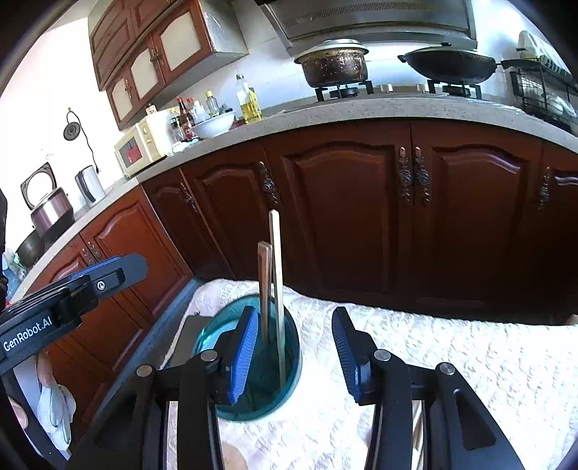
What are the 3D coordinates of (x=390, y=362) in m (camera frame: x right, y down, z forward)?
(0.035, 0.038, 0.068)

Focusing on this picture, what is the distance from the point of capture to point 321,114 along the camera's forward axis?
44.5 centimetres

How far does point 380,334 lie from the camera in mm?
242

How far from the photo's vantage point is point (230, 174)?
69.2 cm

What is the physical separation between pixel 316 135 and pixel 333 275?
503 millimetres

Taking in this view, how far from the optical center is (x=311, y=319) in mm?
290

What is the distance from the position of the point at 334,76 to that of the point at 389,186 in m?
0.382

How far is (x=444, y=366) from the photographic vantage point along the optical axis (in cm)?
6.0

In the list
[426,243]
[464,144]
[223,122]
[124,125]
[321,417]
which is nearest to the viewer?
[321,417]

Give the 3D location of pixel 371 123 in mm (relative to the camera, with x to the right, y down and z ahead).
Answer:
(186, -310, 426)

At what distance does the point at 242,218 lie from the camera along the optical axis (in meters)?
0.810

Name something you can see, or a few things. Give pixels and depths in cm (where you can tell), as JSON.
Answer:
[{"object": "cloth", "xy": [482, 350]}, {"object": "wooden-handled fork", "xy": [264, 289], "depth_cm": 18.7}]

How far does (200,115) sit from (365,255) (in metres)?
1.024

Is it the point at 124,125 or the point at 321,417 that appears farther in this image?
the point at 124,125

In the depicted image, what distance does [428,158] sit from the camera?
421 millimetres

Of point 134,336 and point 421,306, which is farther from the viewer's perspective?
point 134,336

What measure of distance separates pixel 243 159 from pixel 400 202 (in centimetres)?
47.5

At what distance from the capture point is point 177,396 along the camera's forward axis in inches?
2.41
